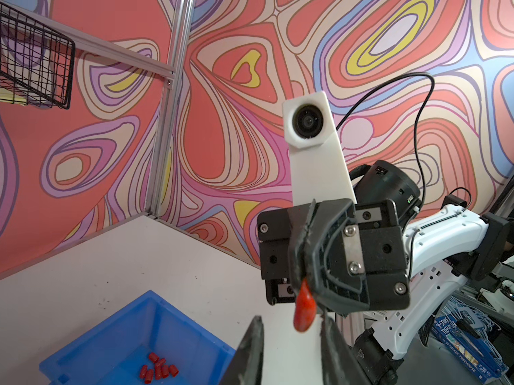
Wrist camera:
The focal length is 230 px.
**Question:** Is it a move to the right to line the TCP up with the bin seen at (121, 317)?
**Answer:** Nope.

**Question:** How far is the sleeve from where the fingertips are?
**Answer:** Approximately 0.5 in.

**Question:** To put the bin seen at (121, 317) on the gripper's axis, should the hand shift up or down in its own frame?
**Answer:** Down.

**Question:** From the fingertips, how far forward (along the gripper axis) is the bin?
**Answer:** Approximately 7.1 in.

